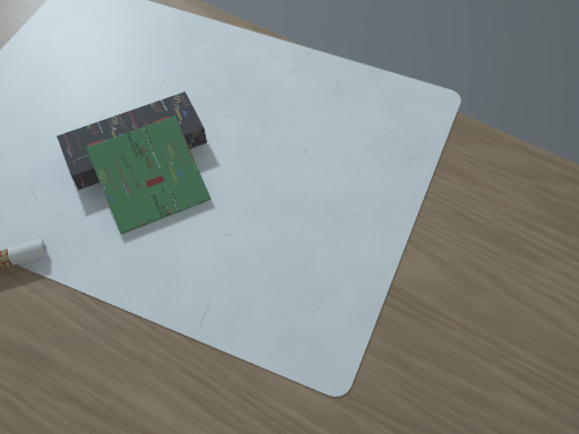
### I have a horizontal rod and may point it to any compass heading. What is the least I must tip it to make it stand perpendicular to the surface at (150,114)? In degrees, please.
90

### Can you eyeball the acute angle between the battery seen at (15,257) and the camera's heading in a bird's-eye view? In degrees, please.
72

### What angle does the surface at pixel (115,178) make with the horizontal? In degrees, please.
19

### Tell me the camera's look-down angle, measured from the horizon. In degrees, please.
58

